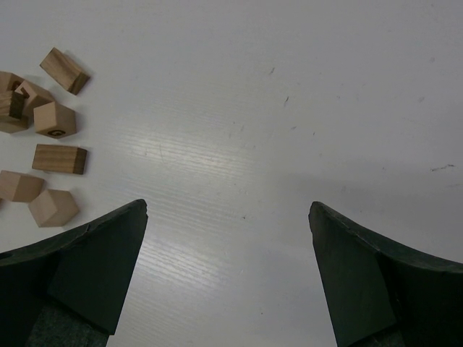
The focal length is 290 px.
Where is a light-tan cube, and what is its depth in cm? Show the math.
Pixel: (53, 207)
Endpoints: (44, 190), (62, 225)
Span in pixels = sqrt((62 - 44)**2 + (225 - 190)**2) = 39 px
Physical span ~ 4.1 cm
Distance from the camera = focal length * physical span / span in pixels = 290 * 4.1 / 39 = 30.5 cm
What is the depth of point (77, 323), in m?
0.09
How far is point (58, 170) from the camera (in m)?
0.32
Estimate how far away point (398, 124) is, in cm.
25.4
